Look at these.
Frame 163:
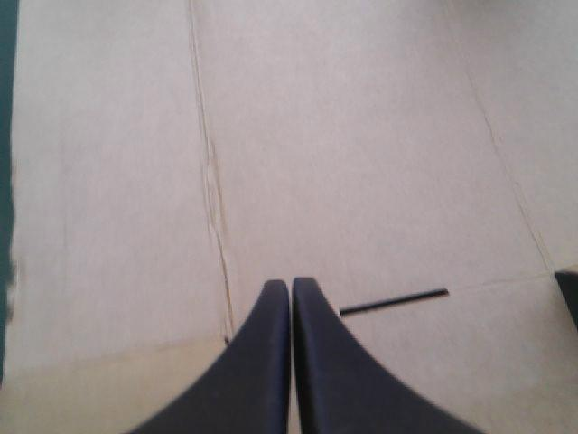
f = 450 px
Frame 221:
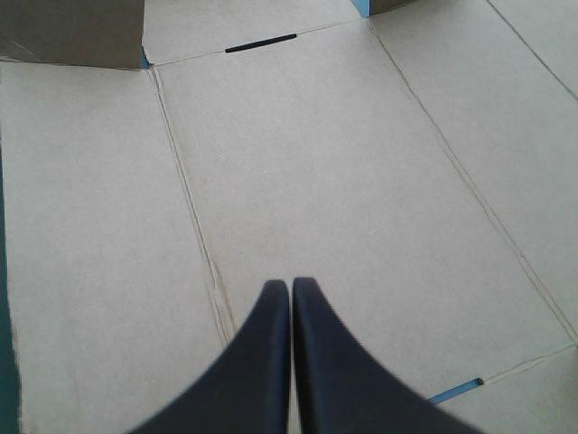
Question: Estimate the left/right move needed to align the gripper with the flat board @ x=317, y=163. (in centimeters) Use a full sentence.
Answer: With respect to the gripper tips, the lateral displacement of the flat board @ x=317, y=163 is 2.7 cm to the right.

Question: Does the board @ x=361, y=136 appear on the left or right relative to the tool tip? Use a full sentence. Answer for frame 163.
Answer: To line up with the board @ x=361, y=136, the gripper must shift right.

